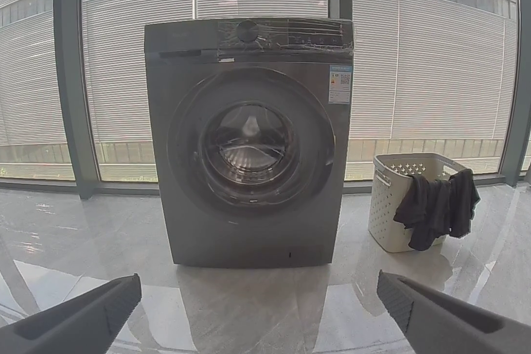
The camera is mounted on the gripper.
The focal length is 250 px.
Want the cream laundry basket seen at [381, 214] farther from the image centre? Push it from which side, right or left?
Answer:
Left
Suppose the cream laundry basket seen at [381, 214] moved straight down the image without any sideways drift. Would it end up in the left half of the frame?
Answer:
No
